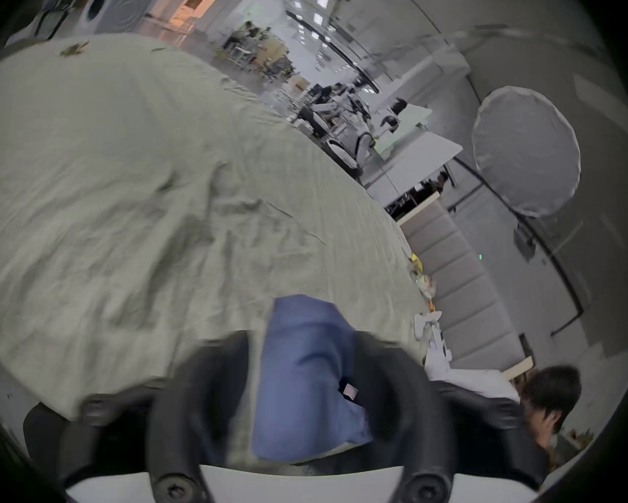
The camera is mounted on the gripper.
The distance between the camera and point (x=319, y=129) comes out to three hundred fifty centimetres.
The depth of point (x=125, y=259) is fourteen centimetres.
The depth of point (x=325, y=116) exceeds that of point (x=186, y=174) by three hundred forty-three centimetres.
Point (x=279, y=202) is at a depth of forty centimetres.
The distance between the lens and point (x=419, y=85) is four hundred twenty-one centimetres.
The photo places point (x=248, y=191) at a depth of thirty-four centimetres.
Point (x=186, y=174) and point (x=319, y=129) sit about three hundred ninety-four centimetres from each other.
